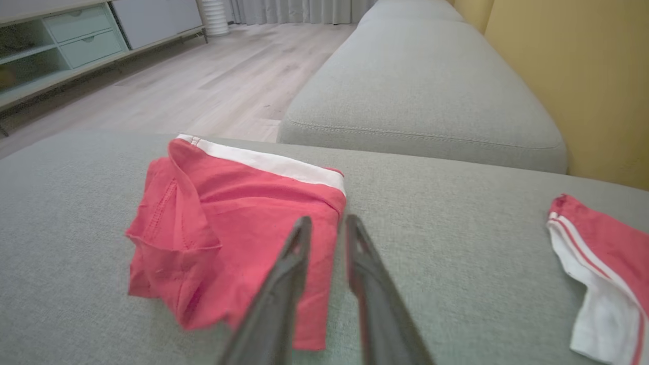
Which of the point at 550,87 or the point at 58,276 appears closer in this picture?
the point at 58,276

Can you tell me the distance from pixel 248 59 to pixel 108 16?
0.969 metres

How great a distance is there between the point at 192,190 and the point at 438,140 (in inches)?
16.00

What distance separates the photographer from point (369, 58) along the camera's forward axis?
678mm

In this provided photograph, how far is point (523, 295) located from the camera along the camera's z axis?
0.179 meters

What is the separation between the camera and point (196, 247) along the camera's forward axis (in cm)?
14.7

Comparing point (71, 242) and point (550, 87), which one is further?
point (550, 87)

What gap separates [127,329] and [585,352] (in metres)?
0.305

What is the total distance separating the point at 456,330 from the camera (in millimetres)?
163

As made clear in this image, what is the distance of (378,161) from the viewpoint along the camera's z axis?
31.9 centimetres

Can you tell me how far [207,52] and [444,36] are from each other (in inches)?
89.86

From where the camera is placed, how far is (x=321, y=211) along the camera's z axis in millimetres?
199

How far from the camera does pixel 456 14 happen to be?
128.6 cm

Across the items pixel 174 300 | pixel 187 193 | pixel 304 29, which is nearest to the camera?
pixel 174 300

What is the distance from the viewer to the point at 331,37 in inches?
99.08

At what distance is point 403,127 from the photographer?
0.454 m

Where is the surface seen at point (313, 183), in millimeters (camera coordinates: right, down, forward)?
(-11, -17, 220)

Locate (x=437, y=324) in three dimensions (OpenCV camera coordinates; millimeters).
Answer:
(76, 82, 167)

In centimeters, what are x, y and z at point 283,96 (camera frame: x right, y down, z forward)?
(-24.6, -62.1, 145.3)

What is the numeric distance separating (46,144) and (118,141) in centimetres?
15.5

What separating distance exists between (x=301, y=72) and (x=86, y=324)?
186.9 centimetres

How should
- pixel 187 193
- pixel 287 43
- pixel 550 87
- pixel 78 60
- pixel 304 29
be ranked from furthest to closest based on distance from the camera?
pixel 304 29 > pixel 287 43 > pixel 78 60 > pixel 550 87 > pixel 187 193

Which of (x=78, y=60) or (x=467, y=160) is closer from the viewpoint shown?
(x=467, y=160)
